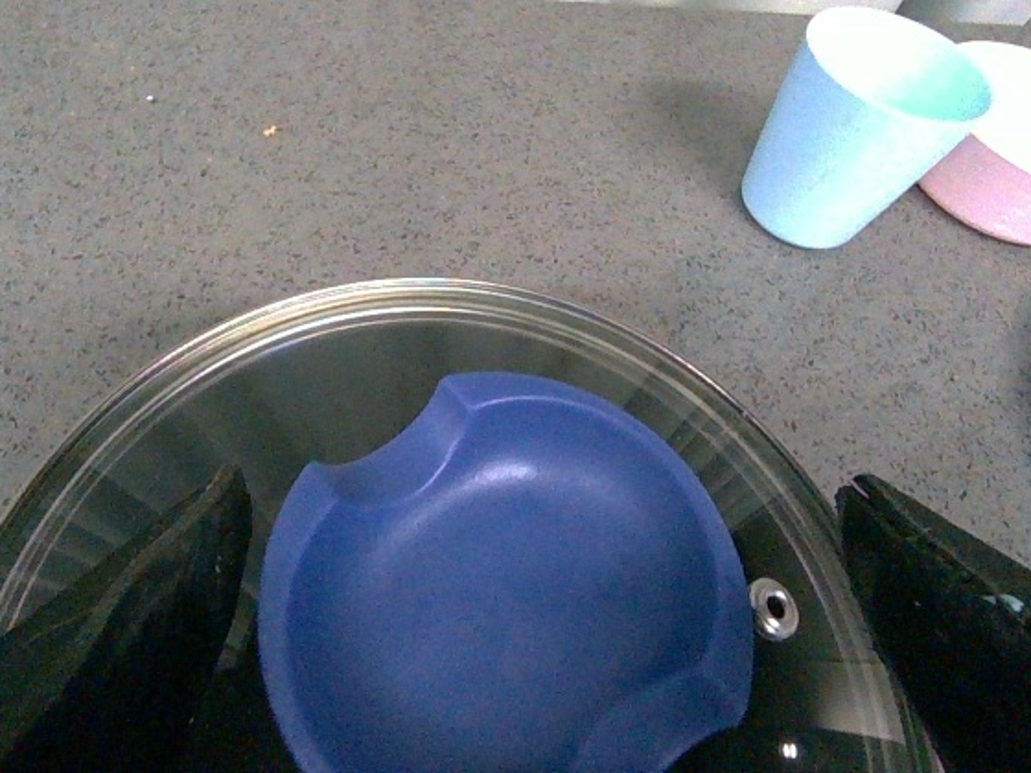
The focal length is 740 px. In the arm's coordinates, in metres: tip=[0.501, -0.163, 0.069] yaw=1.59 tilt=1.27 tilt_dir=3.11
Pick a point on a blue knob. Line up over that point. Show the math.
Blue knob: pixel (498, 578)
Spot straight below the gripper: (534, 496)
Error right in the image: about -0.005 m
Error up in the image: about -0.013 m
Image right, in the arm's axes = (cos(yaw), sin(yaw)) = (cos(1.59), sin(1.59)) = (-0.019, 1.000)
Image up, in the arm's axes = (-sin(yaw), cos(yaw)) = (-1.000, -0.019)
Move = error right * image right + error up * image up = -0.005 * (-0.019, 1.000) + (-0.013) * (-1.000, -0.019) = (0.013, -0.005) m
Goal = tip + move = (0.501, -0.163) + (0.013, -0.005) = (0.514, -0.168) m
Distance to move = sqrt(0.013^2 + (-0.005)^2) = 0.014 m
Already lined up (within 0.02 m)? 0.014 < 0.02, so yes
